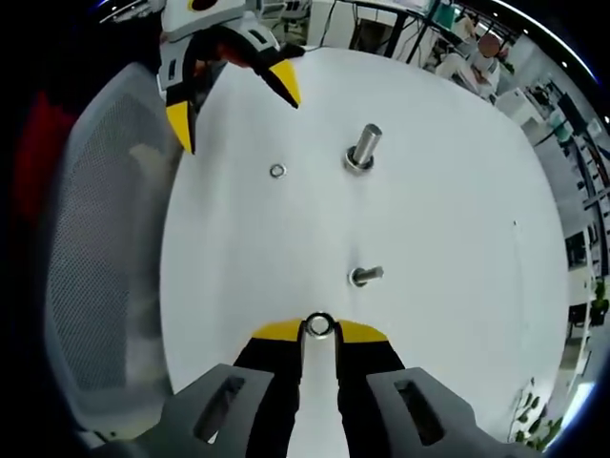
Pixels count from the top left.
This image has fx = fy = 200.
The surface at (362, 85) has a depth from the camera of 29.7 centimeters.
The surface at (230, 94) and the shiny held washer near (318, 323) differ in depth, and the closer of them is the shiny held washer near (318, 323).
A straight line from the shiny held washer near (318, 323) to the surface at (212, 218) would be 15.9 centimeters long.
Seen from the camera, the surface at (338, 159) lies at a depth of 23.7 centimeters.
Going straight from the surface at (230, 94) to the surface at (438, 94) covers 46.4 centimeters.
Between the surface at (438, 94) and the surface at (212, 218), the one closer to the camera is the surface at (212, 218).
